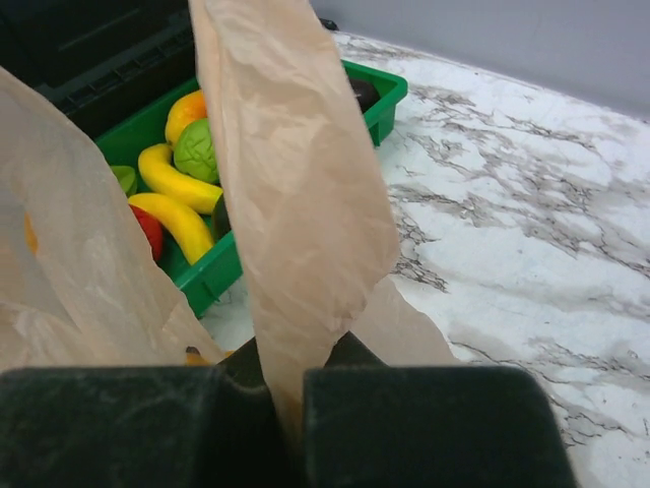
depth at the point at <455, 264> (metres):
0.362
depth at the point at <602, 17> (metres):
0.428
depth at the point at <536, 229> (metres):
0.375
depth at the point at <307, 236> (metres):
0.078
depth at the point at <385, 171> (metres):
0.446
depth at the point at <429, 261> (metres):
0.366
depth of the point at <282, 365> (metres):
0.078
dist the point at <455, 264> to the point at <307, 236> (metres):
0.308
